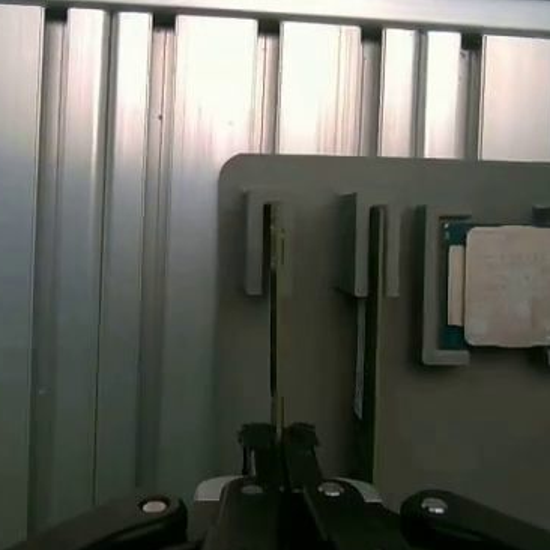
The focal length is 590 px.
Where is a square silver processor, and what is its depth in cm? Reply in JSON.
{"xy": [516, 274], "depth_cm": 21.2}
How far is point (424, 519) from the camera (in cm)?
9.5
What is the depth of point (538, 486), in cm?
22.7
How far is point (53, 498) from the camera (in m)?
0.221
